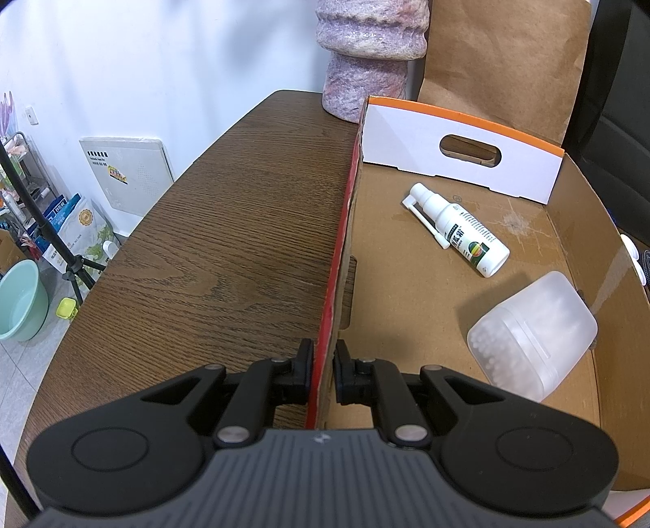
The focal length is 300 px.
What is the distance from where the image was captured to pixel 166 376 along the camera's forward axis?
17.2 cm

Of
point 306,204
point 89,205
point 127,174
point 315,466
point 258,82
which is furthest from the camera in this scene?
point 89,205

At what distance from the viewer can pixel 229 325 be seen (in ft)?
0.642

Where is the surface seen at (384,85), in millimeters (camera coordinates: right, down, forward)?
(73, -222, 310)

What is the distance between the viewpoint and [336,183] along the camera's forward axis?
28.2cm

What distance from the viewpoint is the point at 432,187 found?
0.923ft

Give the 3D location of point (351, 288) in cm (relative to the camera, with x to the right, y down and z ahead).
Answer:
(2.0, 1.2, 21.3)

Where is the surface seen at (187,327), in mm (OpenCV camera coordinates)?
(-94, 39, 193)

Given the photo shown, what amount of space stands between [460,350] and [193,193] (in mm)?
271

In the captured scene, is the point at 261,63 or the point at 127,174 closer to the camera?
the point at 261,63

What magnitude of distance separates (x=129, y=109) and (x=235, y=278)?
684 millimetres

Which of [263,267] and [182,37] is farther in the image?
[182,37]

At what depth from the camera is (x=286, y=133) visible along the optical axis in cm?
33.8

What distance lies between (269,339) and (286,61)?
44.9cm

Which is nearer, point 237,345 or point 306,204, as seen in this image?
point 237,345

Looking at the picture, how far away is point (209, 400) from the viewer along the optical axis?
0.234ft

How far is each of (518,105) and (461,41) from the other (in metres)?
0.107

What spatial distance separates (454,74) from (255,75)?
0.334 m

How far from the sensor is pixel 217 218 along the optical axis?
9.96 inches

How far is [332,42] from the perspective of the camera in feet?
0.872

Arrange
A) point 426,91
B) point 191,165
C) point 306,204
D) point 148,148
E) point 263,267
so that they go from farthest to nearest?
1. point 148,148
2. point 426,91
3. point 191,165
4. point 306,204
5. point 263,267

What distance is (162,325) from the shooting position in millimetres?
193

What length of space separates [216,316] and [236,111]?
18.87 inches
